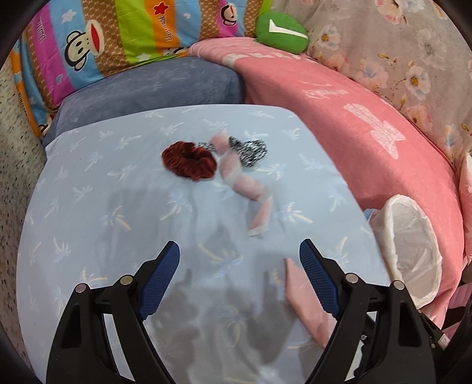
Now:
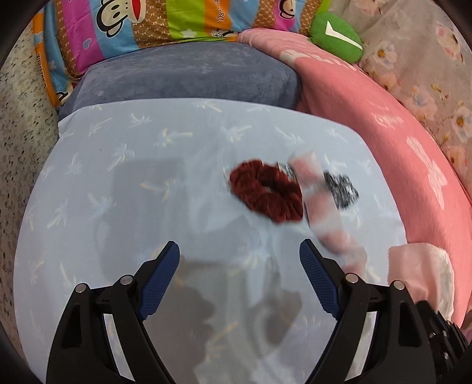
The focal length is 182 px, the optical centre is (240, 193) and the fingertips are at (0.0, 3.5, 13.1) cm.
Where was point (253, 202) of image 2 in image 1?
[175, 168]
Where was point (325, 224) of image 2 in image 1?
[231, 175]
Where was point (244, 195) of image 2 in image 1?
[170, 165]
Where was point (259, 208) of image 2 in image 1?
[181, 173]
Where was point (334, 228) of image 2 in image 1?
[238, 175]
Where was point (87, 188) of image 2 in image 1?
[72, 185]
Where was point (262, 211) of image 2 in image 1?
[184, 174]
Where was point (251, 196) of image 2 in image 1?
[173, 164]
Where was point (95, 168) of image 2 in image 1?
[77, 171]
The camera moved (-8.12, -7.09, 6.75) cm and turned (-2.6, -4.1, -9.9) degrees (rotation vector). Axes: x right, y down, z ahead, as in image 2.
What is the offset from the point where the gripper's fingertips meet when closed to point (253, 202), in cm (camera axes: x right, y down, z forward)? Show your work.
In image 1: (175, 168)
Lens distortion: too large to triangulate
Depth ~ 19.0 cm
Right of the camera = (x - centre x) * depth / focal length = (253 - 240) * 19.0 / 182 = 1.4 cm
Down from the camera = (y - centre y) * depth / focal length = (202 - 193) * 19.0 / 182 = 0.9 cm
From the fingertips = (right, down, depth) - fingertips = (1.4, 0.9, 19.0) - (0.0, 3.5, 13.1) = (1.4, -2.6, 5.9) cm
Between the fingers? no
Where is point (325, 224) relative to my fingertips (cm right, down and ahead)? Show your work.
In image 1: (231, 175)
Lens distortion: too large to triangulate
Depth ~ 18.3 cm
Right of the camera ~ 9.4 cm
Down from the camera ~ 3.4 cm
From the fingertips = (right, down, depth) - fingertips = (9.4, 3.4, 18.3) - (0.0, 3.5, 13.1) = (9.4, -0.1, 5.2) cm
Between the fingers? no
